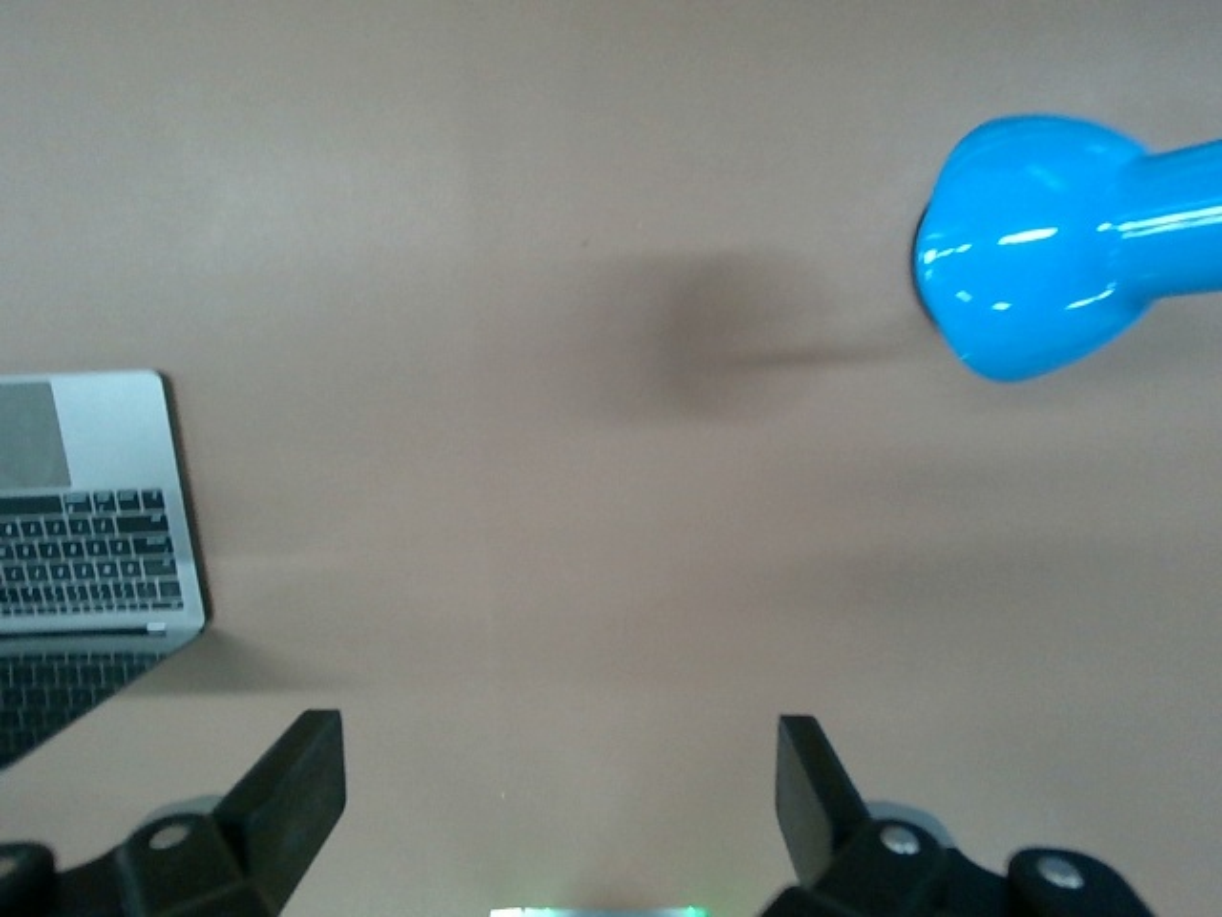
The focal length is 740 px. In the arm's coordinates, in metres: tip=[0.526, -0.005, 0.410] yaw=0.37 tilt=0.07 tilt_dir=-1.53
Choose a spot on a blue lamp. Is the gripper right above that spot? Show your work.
Blue lamp: at (1058, 228)
Going straight down, the gripper lands at: (608, 440)
Gap right in the picture ≈ 0.185 m
Gap up in the picture ≈ 0.125 m
Picture right, in the arm's axes = (cos(yaw), sin(yaw)) = (cos(0.37), sin(0.37)) = (0.932, 0.362)
Picture up, in the arm's axes = (-sin(yaw), cos(yaw)) = (-0.362, 0.932)
Move = gap right × picture right + gap up × picture up = 0.185 × (0.932, 0.362) + 0.125 × (-0.362, 0.932) = (0.127, 0.183) m
Goal = tip + move = (0.526, -0.005) + (0.127, 0.183) = (0.653, 0.178) m
Length of the move = √(0.127² + 0.183²) = 0.223 m
Lined up (within 0.02 m)? 0.223 ≥ 0.02, so no
